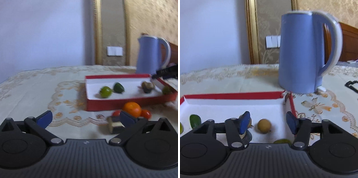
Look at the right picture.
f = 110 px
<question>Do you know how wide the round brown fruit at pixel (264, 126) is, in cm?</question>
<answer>3 cm or so.</answer>
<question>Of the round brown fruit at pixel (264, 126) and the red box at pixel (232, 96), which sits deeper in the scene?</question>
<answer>It's the red box.</answer>
